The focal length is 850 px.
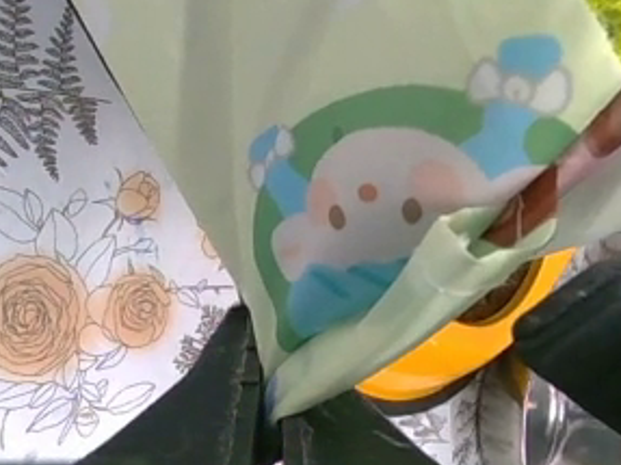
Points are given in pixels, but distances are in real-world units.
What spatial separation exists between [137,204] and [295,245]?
0.658 ft

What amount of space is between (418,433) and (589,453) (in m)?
0.459

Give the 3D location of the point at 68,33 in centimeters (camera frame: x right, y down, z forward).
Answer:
(-8.0, -6.6, 27.6)

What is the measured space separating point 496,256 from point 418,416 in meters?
0.020

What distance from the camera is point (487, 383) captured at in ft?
1.470

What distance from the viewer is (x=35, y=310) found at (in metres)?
0.266

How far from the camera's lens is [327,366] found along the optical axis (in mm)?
102

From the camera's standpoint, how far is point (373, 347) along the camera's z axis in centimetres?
9.8

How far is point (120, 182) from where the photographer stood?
0.952ft

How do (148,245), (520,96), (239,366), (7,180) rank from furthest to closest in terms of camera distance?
(148,245)
(7,180)
(239,366)
(520,96)

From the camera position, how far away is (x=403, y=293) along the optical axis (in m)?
0.093

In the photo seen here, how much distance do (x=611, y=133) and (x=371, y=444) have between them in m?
0.040

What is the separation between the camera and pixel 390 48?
9.2 centimetres

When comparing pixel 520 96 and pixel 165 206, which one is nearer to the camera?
pixel 520 96

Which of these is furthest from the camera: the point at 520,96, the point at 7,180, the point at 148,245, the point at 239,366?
the point at 148,245

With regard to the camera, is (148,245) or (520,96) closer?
(520,96)

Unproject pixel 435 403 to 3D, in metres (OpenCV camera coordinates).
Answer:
(0.062, 0.085, 0.422)

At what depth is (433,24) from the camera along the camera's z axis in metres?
0.089

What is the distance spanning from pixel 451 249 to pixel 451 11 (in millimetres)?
25

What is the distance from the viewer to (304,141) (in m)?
0.101

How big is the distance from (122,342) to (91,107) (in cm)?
8.1

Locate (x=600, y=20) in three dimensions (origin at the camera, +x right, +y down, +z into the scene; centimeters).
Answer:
(2.8, -2.1, 8.2)

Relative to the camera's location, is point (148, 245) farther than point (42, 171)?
Yes
